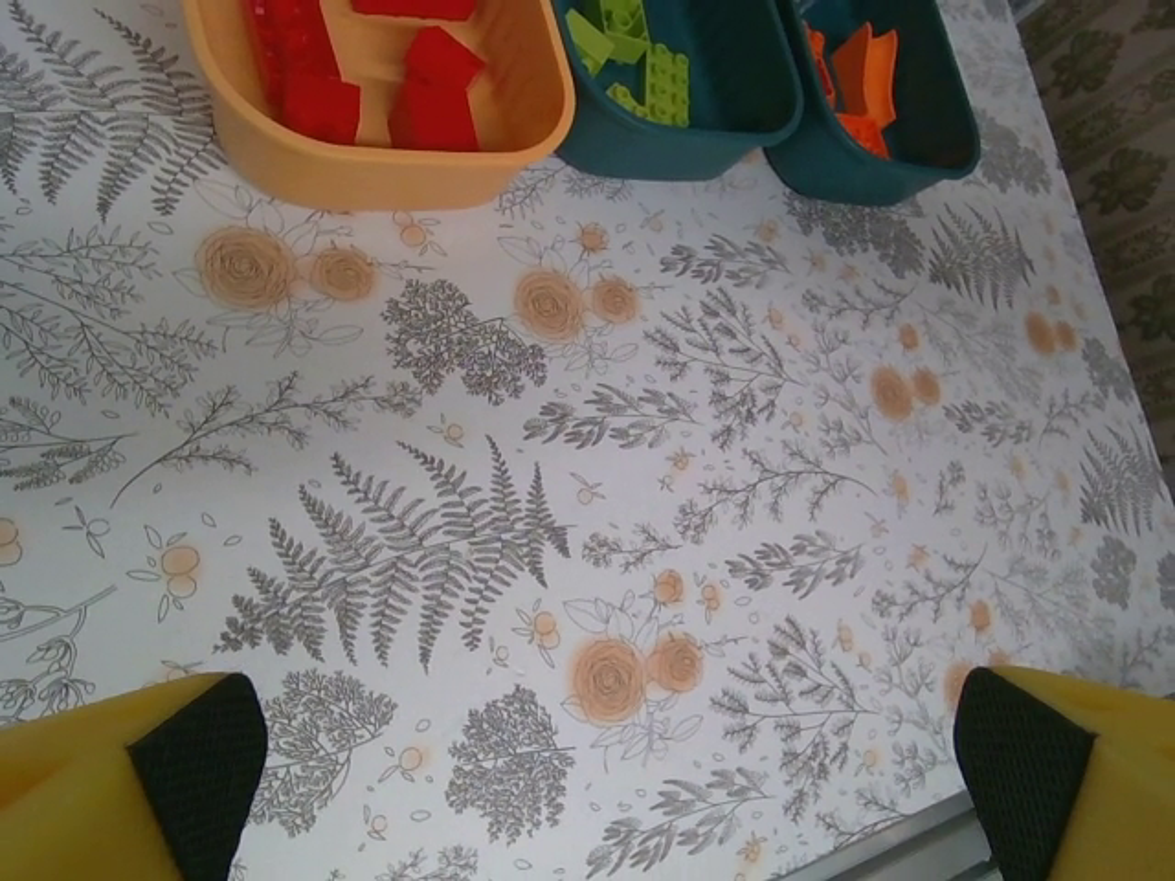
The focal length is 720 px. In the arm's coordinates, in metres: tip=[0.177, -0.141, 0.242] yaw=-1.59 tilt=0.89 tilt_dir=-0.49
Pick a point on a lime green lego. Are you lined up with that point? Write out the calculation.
Lime green lego: pixel (593, 44)
Spot straight below the gripper: (329, 684)
Gap right in the image ≈ 0.102 m
Gap up in the image ≈ 0.341 m
Image right, in the arm's axes = (cos(yaw), sin(yaw)) = (cos(-1.59), sin(-1.59)) = (-0.019, -1.000)
Image up, in the arm's axes = (-sin(yaw), cos(yaw)) = (1.000, -0.019)
Move = gap right × image right + gap up × image up = 0.102 × (-0.019, -1.000) + 0.341 × (1.000, -0.019) = (0.339, -0.108) m
New position = tip + move = (0.177, -0.141) + (0.339, -0.108) = (0.516, -0.249) m
Distance to move = √(0.339² + (-0.108)²) = 0.356 m
Lined up (within 0.02 m)? 0.356 ≥ 0.02, so no
